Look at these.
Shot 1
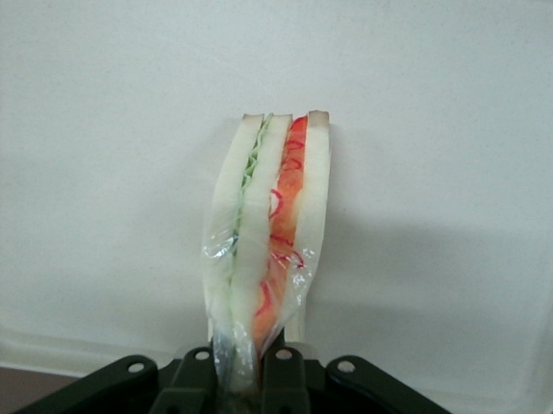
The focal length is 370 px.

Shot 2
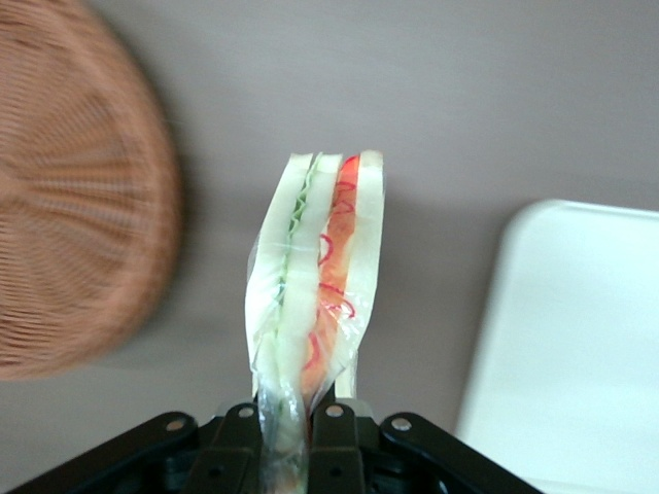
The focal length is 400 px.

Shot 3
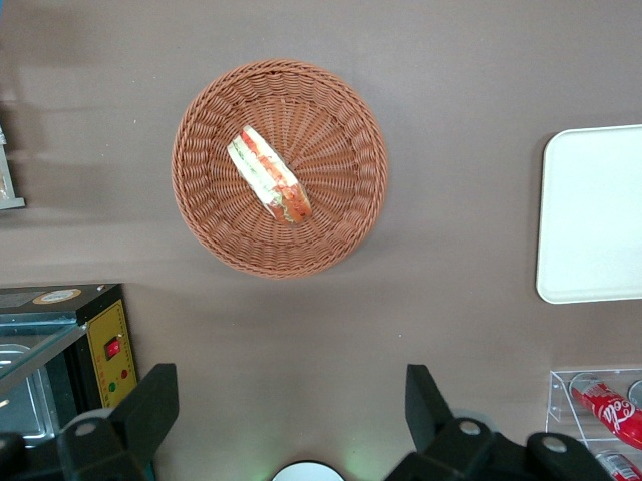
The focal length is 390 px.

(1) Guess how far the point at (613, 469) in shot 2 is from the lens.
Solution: ~0.345 m
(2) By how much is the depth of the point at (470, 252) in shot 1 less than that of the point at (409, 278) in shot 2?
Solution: 0.094 m
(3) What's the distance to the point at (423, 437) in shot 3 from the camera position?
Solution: ~0.121 m
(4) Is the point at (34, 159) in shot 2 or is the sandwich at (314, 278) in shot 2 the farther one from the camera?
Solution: the point at (34, 159) in shot 2
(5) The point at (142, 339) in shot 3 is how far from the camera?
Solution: ~0.650 m
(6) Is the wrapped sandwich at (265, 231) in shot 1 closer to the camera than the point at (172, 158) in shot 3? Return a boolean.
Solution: true
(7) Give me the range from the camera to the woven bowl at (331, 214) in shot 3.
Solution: ~0.580 m
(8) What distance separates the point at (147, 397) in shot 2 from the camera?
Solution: ~0.362 m
